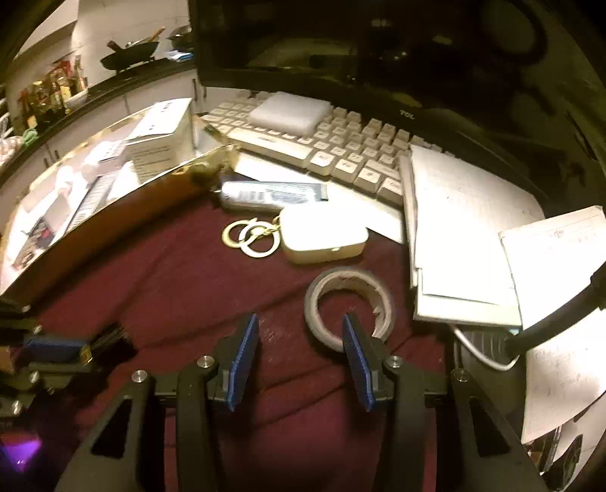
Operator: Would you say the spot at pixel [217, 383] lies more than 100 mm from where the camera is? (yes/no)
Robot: No
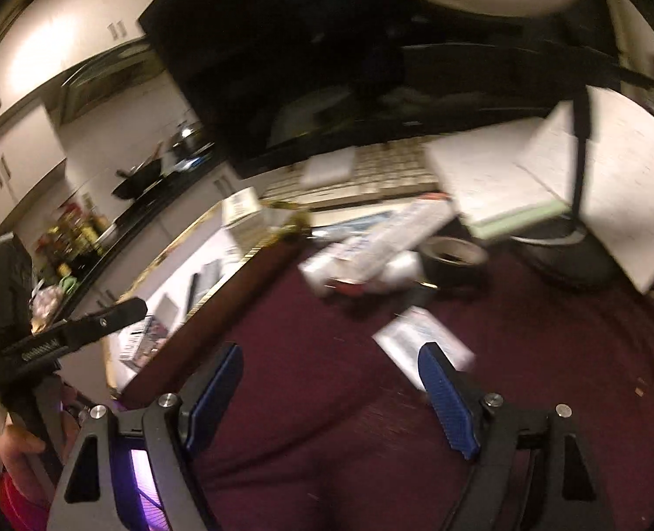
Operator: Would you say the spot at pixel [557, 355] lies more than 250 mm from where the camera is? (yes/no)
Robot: No
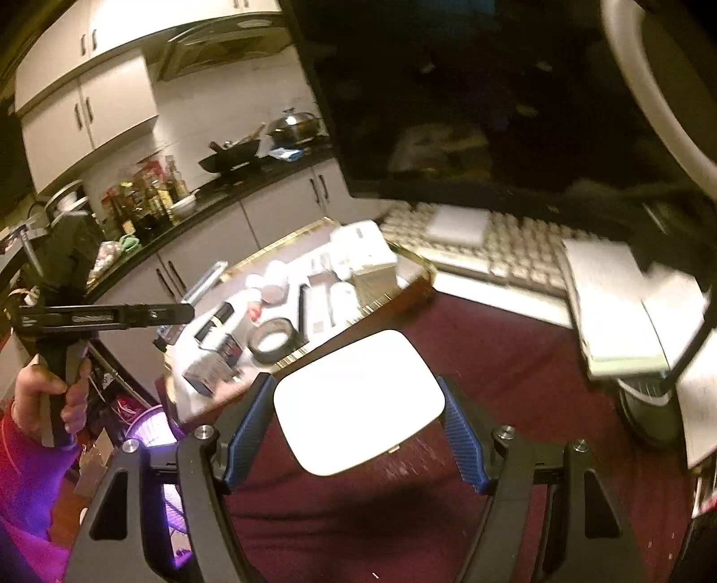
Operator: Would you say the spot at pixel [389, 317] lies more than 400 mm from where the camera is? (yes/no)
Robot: No
